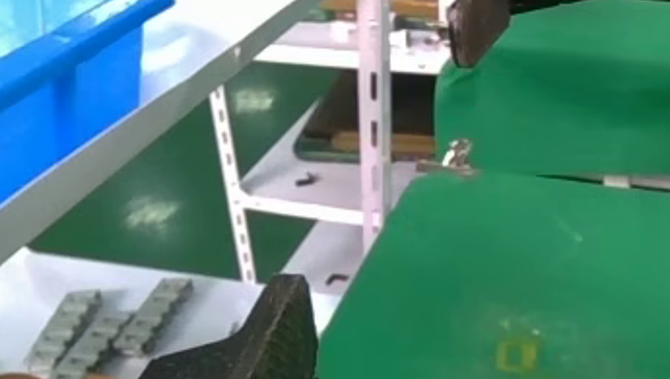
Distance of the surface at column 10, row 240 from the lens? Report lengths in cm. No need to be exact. 38
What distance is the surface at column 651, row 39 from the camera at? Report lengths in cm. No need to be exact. 131
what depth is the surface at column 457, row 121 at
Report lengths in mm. 1429
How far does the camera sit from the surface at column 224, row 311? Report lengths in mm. 968
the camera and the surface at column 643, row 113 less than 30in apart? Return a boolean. false
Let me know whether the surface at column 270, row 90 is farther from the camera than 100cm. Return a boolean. true
